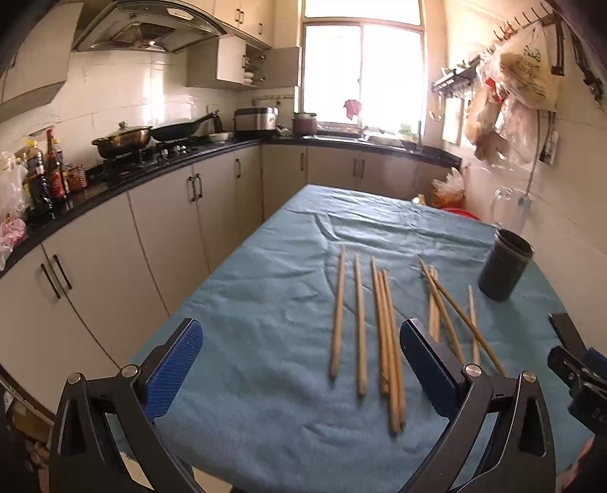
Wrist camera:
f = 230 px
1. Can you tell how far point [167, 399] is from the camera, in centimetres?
roughly 6.6 centimetres
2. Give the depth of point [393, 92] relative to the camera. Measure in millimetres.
roughly 1591 millimetres
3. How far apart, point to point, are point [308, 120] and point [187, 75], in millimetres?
roughly 1064 millimetres
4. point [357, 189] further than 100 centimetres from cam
yes
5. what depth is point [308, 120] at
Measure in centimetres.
roughly 171.0 centimetres
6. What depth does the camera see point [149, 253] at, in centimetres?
roughly 83.2 centimetres
